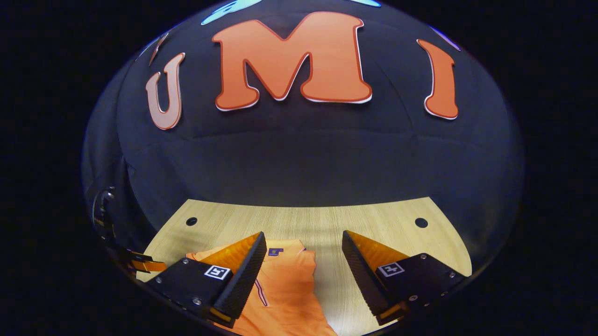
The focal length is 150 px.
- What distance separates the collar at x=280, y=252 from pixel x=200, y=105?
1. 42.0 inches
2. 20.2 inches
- 2
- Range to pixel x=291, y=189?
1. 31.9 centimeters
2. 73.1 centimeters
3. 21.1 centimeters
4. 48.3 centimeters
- 4
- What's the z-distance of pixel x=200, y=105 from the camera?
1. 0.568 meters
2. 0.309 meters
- 2
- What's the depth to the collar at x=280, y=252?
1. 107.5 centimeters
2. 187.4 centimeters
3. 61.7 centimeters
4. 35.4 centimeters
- 4
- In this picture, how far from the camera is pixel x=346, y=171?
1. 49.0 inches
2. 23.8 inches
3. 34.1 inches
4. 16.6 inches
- 4
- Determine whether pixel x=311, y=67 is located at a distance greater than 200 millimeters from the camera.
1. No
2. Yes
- 2
